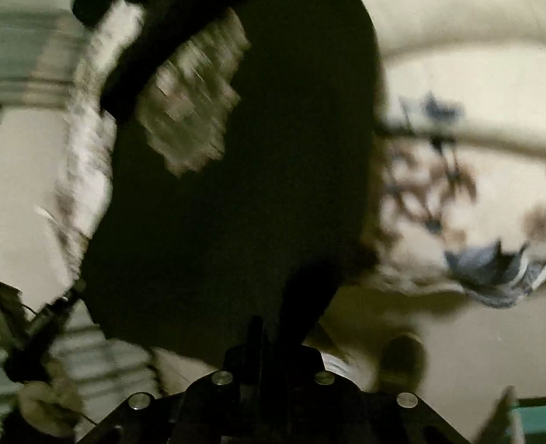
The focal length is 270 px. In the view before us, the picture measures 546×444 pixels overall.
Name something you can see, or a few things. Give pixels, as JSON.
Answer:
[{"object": "black garment", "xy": [230, 200]}]

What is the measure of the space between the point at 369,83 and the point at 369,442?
6.97 inches

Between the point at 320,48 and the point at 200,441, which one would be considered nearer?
the point at 200,441

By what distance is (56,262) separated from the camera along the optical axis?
0.899 meters

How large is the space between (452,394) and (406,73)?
1.817 ft

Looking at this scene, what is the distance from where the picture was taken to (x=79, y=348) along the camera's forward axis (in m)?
1.021

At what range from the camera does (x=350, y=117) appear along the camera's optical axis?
153 mm

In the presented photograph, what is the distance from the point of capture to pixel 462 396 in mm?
350

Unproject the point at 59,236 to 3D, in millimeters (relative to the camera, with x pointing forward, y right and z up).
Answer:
(879, -901, -30)

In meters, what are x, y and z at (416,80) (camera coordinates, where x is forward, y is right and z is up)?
(0.145, 0.094, 0.098)

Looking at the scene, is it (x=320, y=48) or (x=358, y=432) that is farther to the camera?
(x=320, y=48)

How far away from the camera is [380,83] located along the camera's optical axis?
150mm

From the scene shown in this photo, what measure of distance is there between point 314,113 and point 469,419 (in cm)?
61.3

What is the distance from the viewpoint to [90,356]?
105.4 centimetres

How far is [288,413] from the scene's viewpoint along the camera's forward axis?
0.188ft

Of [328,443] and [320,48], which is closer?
[328,443]

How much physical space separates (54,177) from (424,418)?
148.9 centimetres

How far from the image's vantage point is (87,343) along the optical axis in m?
1.063
